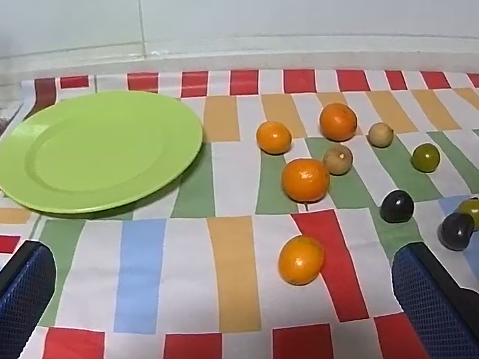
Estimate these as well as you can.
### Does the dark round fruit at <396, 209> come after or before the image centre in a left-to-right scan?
after

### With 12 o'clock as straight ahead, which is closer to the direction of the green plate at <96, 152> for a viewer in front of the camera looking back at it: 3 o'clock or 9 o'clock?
3 o'clock

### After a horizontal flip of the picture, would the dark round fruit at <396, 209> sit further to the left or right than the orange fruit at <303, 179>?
left

